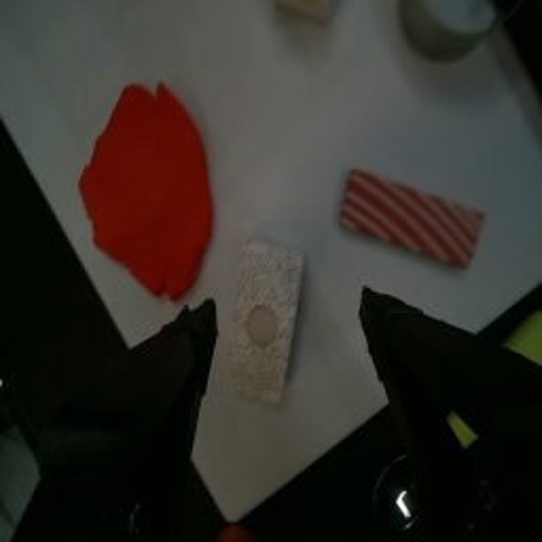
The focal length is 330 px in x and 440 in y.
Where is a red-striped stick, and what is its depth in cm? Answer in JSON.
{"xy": [413, 219], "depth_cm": 18.6}
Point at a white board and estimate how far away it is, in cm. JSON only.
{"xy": [318, 130], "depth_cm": 20.0}
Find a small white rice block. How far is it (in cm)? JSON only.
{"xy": [261, 320], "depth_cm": 19.8}
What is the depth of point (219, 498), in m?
0.24
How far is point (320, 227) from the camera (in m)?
0.21
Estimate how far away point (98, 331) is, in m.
0.24
